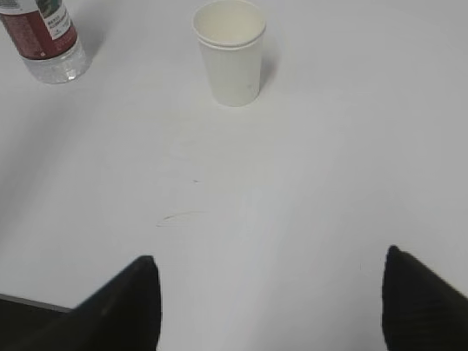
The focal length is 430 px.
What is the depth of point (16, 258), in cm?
37.0
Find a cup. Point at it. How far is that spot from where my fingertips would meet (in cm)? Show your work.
Where the fingertips would meet: pixel (271, 281), depth ≈ 12.1 cm
Cup: pixel (229, 51), depth ≈ 40.4 cm
Ahead = object depth - fingertip depth = 40.4 - 12.1 = 28.3 cm
Right of the fingertips ≈ -4.3 cm
Down from the fingertips ≈ -15.8 cm
Straight-line distance = √(ahead² + right² + down²) = √(28.3² + (-4.3)² + (-15.8)²) = 32.7 cm
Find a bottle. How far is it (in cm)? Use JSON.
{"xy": [43, 38], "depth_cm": 44.1}
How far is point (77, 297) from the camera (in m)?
0.352
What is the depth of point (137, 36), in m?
0.537
